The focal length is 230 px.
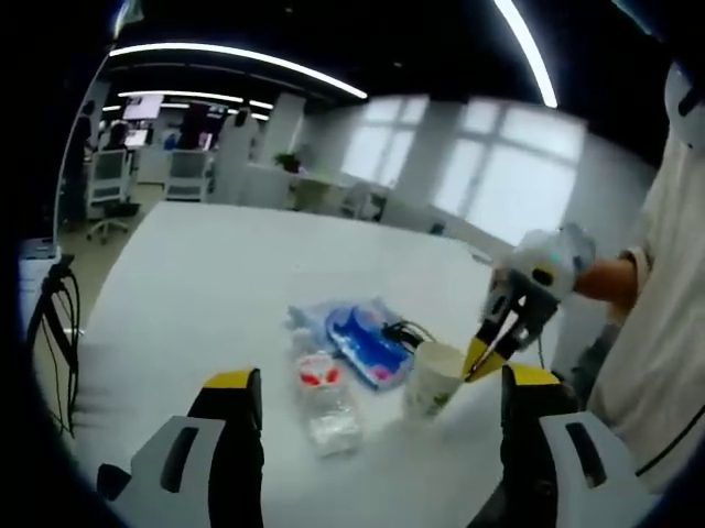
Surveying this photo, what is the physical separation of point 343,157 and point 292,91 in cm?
240.7

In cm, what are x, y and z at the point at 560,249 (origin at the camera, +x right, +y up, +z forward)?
(17.3, 2.1, 17.0)

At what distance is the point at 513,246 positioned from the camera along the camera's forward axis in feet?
7.322

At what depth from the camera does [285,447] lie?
0.188 m

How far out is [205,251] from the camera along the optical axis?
47.3 cm

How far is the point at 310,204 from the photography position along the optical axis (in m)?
3.630

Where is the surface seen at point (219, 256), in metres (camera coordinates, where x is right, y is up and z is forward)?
(-0.381, 0.036, 0.479)

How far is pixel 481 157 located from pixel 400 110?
1815 millimetres

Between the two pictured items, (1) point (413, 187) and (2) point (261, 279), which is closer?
(2) point (261, 279)

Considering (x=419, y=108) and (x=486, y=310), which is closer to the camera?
(x=486, y=310)

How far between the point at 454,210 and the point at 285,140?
453.6cm

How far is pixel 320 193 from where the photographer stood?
11.053 feet

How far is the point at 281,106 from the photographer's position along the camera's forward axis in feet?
13.722

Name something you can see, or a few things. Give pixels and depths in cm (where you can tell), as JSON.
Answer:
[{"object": "blue packet", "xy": [364, 339], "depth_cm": 37.1}, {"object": "black cable", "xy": [408, 328]}, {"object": "clear plastic bottle", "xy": [324, 395]}, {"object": "white paper cup", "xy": [433, 380], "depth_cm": 21.7}, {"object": "white table", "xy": [220, 285], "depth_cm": 39.2}]

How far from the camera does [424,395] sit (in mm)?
225

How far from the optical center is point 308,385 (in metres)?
0.230

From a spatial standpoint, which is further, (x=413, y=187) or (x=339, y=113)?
(x=339, y=113)

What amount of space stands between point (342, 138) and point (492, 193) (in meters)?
3.446
